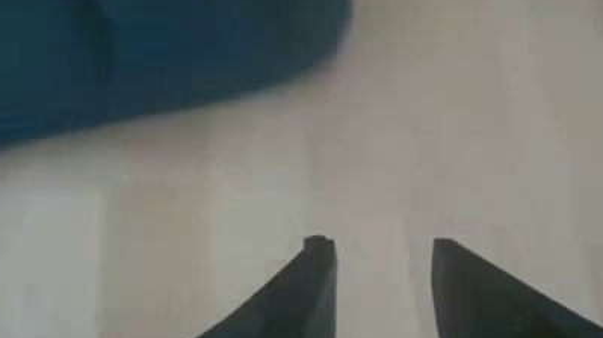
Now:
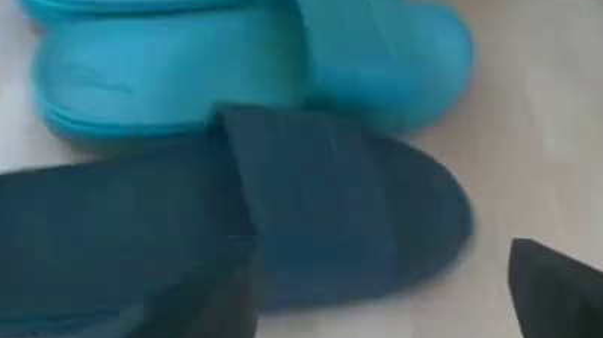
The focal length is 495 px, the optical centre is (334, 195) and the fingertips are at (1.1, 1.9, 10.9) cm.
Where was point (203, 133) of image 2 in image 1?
out of view
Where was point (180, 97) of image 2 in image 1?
out of view
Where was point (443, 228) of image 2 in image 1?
[322, 22]
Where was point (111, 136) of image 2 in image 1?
out of view
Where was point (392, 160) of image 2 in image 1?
out of view
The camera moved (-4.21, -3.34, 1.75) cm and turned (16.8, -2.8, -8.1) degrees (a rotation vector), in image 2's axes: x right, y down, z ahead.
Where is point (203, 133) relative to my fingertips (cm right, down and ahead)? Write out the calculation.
In image 1: out of view, so can't triangulate
Depth by eye: about 25.3 cm
Right of the camera = (x - centre x) * depth / focal length = (203 - 334) * 25.3 / 495 = -6.7 cm
Down from the camera = (y - centre y) * depth / focal length = (133 - 195) * 25.3 / 495 = -3.2 cm
From the fingertips = (right, down, depth) - fingertips = (-6.7, -3.2, 25.3) - (1.1, 1.9, 10.9) = (-7.8, -5.1, 14.4) cm
Between the fingers? no
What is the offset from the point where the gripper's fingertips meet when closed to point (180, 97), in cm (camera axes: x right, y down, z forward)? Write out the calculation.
In image 1: out of view, so can't triangulate
Depth by eye: about 26.3 cm
Right of the camera = (x - centre x) * depth / focal length = (180 - 334) * 26.3 / 495 = -8.2 cm
Down from the camera = (y - centre y) * depth / focal length = (97 - 195) * 26.3 / 495 = -5.2 cm
From the fingertips = (right, down, depth) - fingertips = (-8.2, -5.2, 26.3) - (1.1, 1.9, 10.9) = (-9.3, -7.1, 15.4) cm
Between the fingers? no
